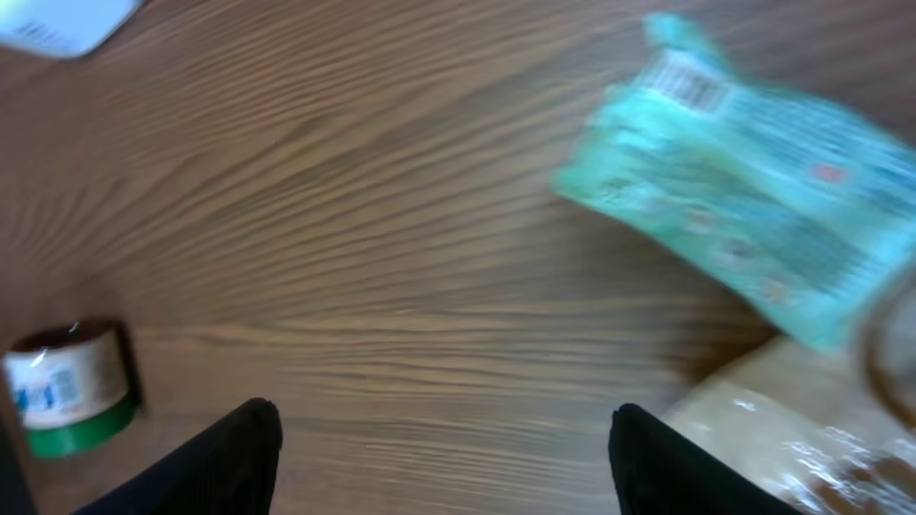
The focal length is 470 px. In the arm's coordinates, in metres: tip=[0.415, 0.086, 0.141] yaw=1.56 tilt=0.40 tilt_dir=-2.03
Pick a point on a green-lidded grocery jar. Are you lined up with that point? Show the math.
Green-lidded grocery jar: pixel (75, 401)
Going straight down, the gripper lands at: (562, 255)
Error right in the image ~ -0.342 m
Error up in the image ~ -0.135 m
Image right, in the arm's axes = (cos(yaw), sin(yaw)) = (cos(1.56), sin(1.56)) = (0.011, 1.000)
Image up, in the arm's axes = (-sin(yaw), cos(yaw)) = (-1.000, 0.011)
Move = error right * image right + error up * image up = -0.342 * (0.011, 1.000) + (-0.135) * (-1.000, 0.011) = (0.131, -0.343) m
New position = tip + move = (0.415, 0.086) + (0.131, -0.343) = (0.546, -0.257) m
Length of the move = sqrt(0.131**2 + (-0.343)**2) = 0.367 m
Lined up (within 0.02 m)? 0.367 >= 0.02, so no
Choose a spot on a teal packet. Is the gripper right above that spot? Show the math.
Teal packet: pixel (742, 169)
Going straight down, the gripper lands at: (562, 255)
Error right in the image ~ 0.068 m
Error up in the image ~ 0.046 m
Image right, in the arm's axes = (cos(yaw), sin(yaw)) = (cos(1.56), sin(1.56)) = (0.011, 1.000)
Image up, in the arm's axes = (-sin(yaw), cos(yaw)) = (-1.000, 0.011)
Move = error right * image right + error up * image up = 0.068 * (0.011, 1.000) + 0.046 * (-1.000, 0.011) = (-0.045, 0.069) m
New position = tip + move = (0.415, 0.086) + (-0.045, 0.069) = (0.370, 0.155) m
Length of the move = sqrt((-0.045)**2 + 0.069**2) = 0.082 m
Lined up (within 0.02 m)? 0.082 >= 0.02, so no
